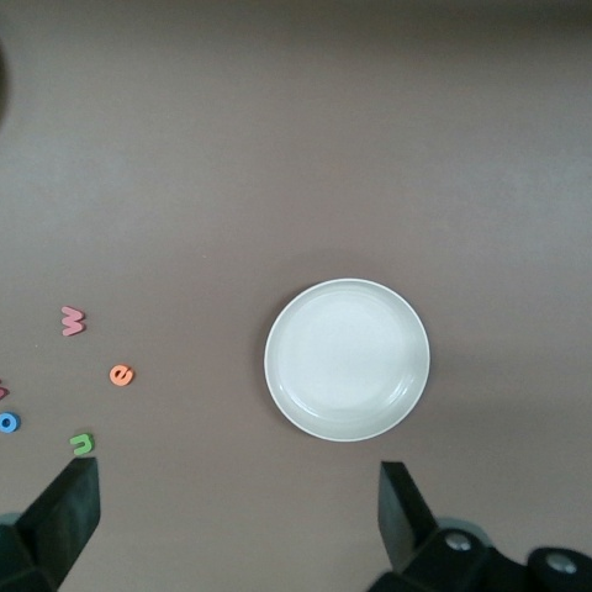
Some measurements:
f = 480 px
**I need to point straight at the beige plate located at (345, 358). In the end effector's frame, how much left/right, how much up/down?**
103 mm to the right and 64 mm down

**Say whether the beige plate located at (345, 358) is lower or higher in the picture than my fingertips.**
higher

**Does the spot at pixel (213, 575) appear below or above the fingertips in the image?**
below

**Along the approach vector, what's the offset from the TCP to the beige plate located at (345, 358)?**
around 419 mm

